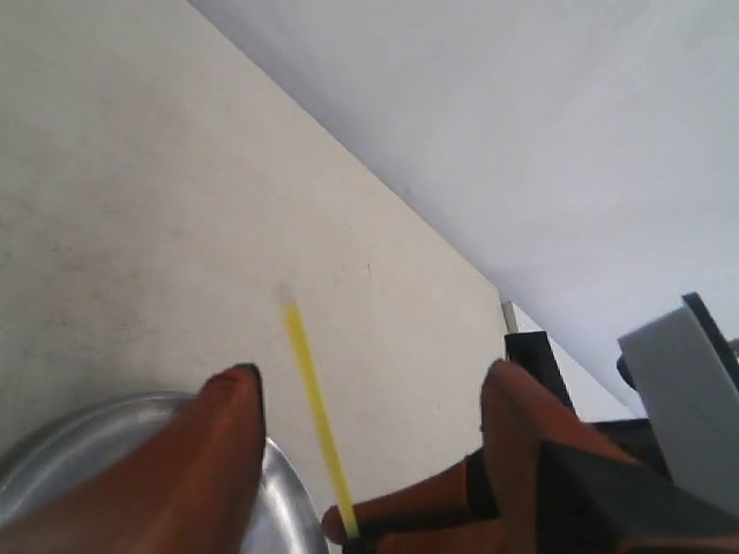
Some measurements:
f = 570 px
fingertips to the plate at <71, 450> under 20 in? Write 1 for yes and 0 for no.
1
